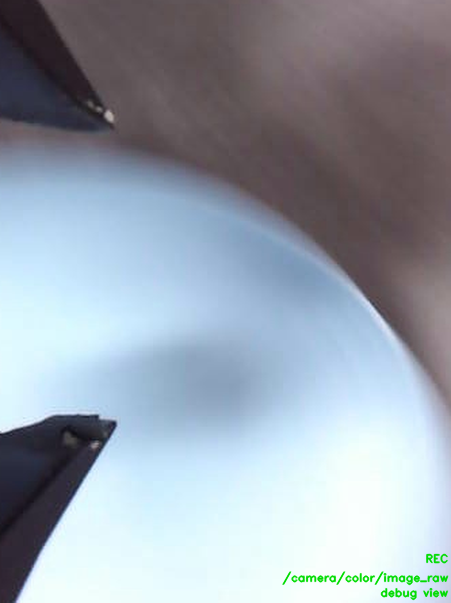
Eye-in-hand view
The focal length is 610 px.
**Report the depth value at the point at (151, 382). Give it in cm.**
About 20.8 centimetres from the camera.

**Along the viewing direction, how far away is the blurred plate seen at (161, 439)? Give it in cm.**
Looks like 21.1 centimetres.

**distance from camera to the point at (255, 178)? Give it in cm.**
I'd estimate 20.9 centimetres.

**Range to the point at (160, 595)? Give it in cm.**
Roughly 21.8 centimetres from the viewpoint.

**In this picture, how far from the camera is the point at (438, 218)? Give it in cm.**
It's about 22.2 centimetres away.

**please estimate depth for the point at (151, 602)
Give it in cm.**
21.8 centimetres from the camera.

